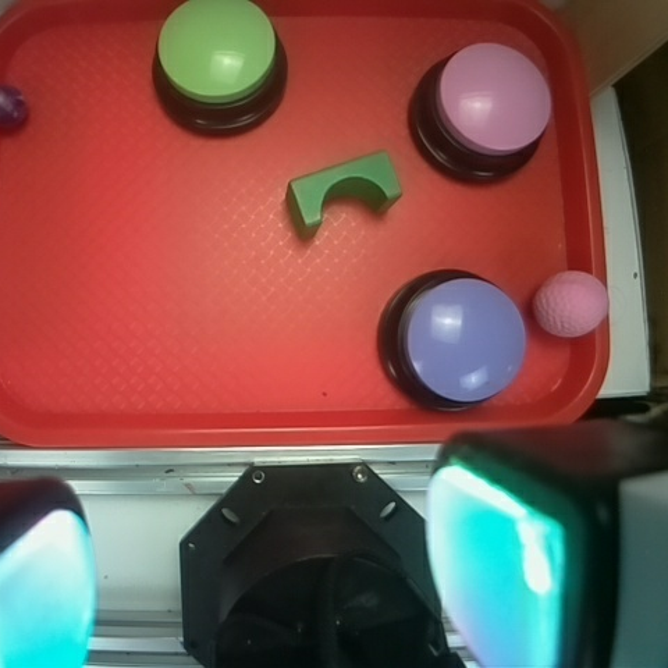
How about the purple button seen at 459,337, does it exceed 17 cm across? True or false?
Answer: False.
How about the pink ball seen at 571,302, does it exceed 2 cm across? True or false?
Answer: True.
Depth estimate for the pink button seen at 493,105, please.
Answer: Looks like 26.0 cm.
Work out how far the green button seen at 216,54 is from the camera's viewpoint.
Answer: Approximately 26.1 cm.
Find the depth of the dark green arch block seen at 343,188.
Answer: About 27.4 cm.
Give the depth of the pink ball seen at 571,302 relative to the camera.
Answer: About 26.2 cm from the camera.
